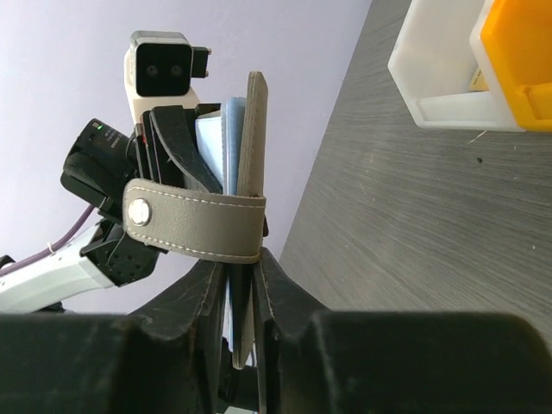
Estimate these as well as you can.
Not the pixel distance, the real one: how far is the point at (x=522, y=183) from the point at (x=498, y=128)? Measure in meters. 0.041 meters
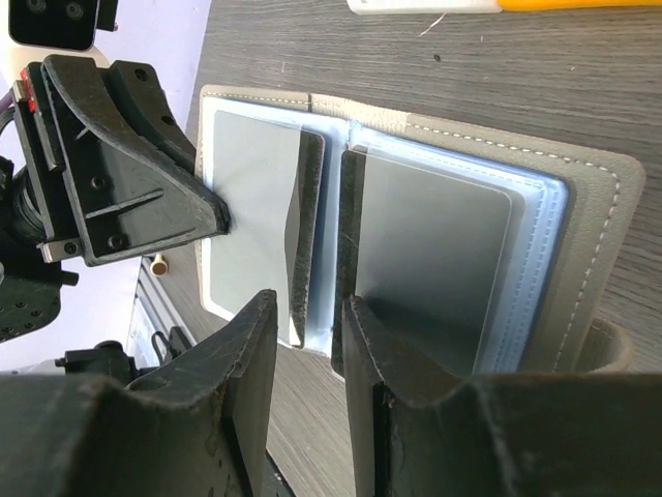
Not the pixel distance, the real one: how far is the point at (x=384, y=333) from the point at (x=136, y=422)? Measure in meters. 0.069 meters
